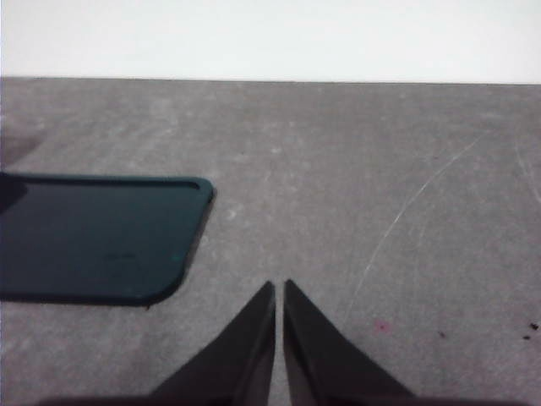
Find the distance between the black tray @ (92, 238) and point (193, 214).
84 mm
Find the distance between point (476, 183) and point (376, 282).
187 mm
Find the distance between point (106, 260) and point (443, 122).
451 mm
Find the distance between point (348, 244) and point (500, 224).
137 mm
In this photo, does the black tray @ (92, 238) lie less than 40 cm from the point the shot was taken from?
yes
